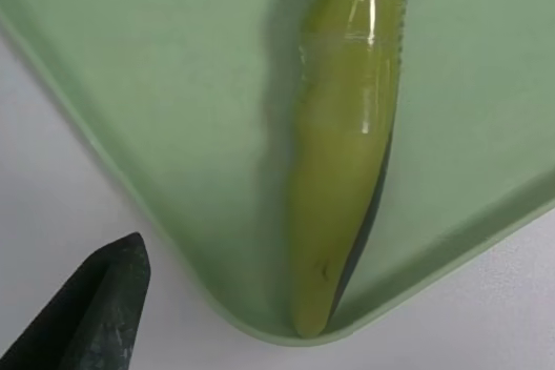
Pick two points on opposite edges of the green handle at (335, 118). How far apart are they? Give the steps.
Real size ≈ 2.7 cm
Opposite edges: (296, 115), (394, 124)
Apparent size = √((394 - 296)² + (124 - 115)²) = 98 px
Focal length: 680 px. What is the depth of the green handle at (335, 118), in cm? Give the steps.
Distance from the camera = focal length · real size / apparent size = 680 · 2.7 / 98 = 18.7 cm
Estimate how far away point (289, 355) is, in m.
0.234
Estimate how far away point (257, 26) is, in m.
0.204
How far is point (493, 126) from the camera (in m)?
0.213
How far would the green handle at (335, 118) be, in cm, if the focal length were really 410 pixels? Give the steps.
Distance from the camera = focal length · real size / apparent size = 410 · 2.7 / 98 = 11.3 cm
